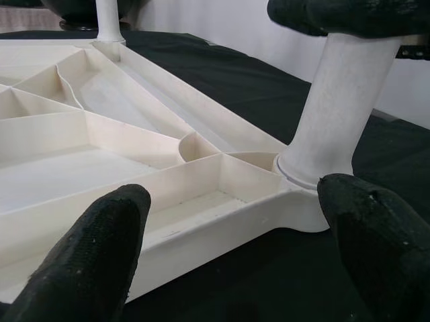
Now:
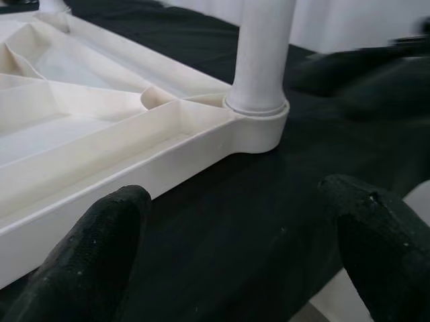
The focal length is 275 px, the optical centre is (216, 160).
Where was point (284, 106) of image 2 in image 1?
hidden
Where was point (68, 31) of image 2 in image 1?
[119, 61]
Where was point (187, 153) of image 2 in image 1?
[227, 226]
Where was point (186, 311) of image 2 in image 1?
out of view
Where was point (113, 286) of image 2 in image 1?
on the gripper
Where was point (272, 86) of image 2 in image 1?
[340, 157]
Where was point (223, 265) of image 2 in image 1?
out of view
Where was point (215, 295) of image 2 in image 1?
out of view
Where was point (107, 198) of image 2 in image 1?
on the gripper
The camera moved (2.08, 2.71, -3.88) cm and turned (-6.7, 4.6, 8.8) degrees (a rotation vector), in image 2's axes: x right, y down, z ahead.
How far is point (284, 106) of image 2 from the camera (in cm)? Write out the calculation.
Match in image 1: hidden, so can't triangulate
Estimated depth ≈ 26.0 cm
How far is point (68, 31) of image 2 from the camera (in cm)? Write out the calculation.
Match in image 1: (119, 61)
Lens distortion: small
With the camera's turn undone = (119, 61) rotated by (6.7, -4.6, -8.8) degrees = (70, 38)
Parallax in y = 38 - 31 = 7 px, too small to triangulate
Estimated depth ≈ 48.1 cm
